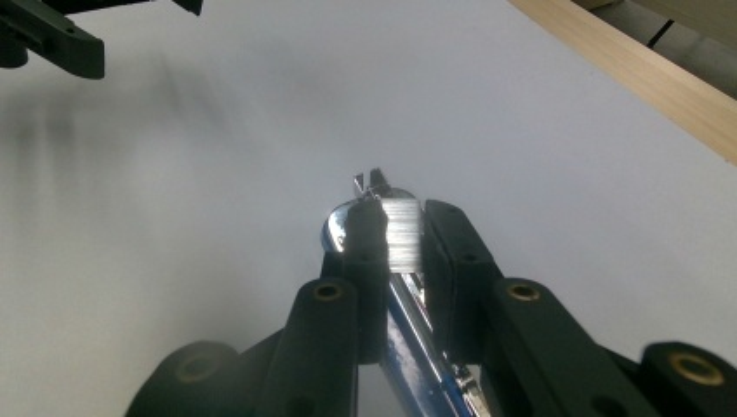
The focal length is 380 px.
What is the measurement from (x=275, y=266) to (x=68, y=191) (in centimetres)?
15.4

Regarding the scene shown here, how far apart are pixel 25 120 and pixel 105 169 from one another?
0.099 metres

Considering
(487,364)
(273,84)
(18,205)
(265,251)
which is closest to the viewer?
(487,364)

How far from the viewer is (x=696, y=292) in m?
0.189

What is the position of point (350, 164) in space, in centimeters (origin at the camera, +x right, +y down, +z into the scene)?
(-1.2, -2.9, 24.9)

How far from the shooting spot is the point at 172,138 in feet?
0.885

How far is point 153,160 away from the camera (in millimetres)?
256

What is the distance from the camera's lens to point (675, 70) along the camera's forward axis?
0.340 meters

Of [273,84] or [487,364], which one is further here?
[273,84]

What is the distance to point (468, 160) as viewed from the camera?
0.247m

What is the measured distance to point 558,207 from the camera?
0.732 feet

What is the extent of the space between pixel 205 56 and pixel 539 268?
317 millimetres

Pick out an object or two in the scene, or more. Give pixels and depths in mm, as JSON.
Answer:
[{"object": "short silvery ribbed strip", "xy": [400, 231], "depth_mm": 91}]

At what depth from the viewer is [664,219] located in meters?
0.215

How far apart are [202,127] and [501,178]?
21.2 cm

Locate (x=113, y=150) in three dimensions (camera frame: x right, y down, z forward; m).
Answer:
(-0.178, -0.041, 0.263)

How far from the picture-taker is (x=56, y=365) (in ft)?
0.580

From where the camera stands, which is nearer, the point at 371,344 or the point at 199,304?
the point at 371,344
